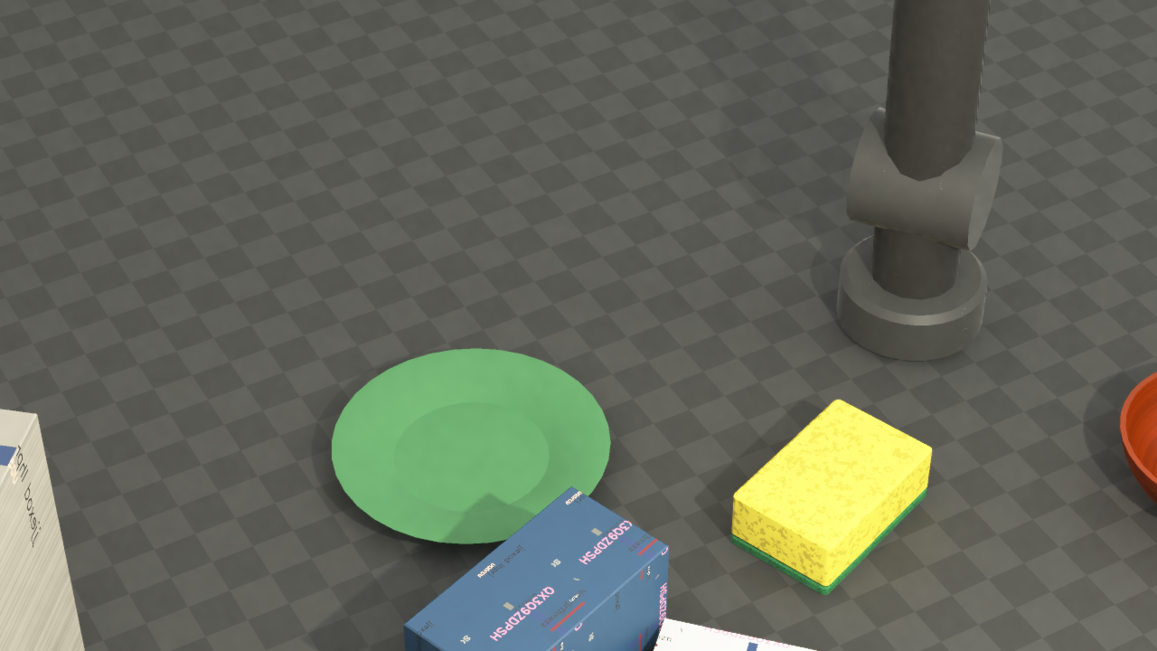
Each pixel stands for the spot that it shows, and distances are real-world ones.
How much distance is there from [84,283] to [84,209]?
2.79 inches

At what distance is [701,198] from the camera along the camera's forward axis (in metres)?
1.53

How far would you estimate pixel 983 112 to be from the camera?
1595 millimetres

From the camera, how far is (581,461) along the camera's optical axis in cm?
134.0

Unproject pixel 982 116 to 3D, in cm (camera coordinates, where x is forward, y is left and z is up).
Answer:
(159.2, -26.0, 13.5)

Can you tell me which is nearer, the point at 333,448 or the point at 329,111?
the point at 333,448

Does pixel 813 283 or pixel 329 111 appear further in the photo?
pixel 329 111

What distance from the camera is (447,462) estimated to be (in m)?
1.35

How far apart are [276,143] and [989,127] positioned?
455 millimetres

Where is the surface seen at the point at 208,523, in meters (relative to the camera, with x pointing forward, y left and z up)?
(1.322, 0.198, -0.106)

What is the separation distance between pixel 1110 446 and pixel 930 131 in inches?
8.07

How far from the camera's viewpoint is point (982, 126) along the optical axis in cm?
158.4

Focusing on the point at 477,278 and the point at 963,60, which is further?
the point at 477,278

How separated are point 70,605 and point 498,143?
1.558 ft

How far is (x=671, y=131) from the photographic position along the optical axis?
5.185 feet

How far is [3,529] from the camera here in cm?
111.9

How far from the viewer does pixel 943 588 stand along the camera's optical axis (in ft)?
4.22
